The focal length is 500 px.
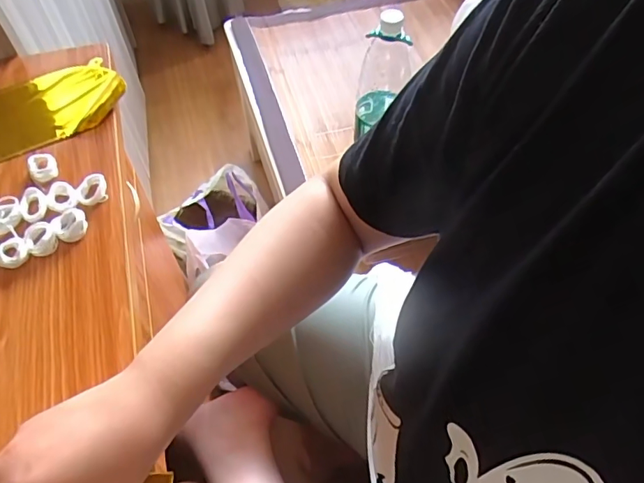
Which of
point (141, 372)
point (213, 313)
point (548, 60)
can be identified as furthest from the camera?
point (213, 313)

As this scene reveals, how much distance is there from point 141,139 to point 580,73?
4.353ft

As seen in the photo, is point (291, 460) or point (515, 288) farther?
point (291, 460)

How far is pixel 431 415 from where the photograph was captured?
312mm

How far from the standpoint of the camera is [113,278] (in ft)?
1.401

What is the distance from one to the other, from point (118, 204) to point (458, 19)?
2.553 ft

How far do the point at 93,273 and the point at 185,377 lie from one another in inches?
6.43

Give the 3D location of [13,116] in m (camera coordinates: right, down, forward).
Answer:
(-0.357, -0.145, 0.573)

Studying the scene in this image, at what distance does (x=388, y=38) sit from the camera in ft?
2.225

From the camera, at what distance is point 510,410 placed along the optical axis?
26.3 centimetres

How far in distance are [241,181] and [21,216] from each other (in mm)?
719

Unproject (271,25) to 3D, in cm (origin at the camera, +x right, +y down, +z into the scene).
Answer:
(-12.4, -52.5, 120.3)

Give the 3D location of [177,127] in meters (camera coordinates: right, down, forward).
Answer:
(-0.471, -0.372, 1.614)

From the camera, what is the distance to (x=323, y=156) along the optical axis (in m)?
0.987

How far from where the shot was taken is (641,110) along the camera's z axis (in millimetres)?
211

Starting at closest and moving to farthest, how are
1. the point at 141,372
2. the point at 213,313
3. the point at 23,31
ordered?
1. the point at 141,372
2. the point at 213,313
3. the point at 23,31

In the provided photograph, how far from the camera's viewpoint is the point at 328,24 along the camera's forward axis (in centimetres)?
121.3

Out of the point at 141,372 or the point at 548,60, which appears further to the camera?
the point at 141,372

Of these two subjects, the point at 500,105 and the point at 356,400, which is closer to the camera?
the point at 500,105

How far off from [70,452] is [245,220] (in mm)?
781

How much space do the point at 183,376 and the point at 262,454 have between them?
1.175ft

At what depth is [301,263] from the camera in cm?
40.1

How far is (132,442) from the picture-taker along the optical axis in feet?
0.978
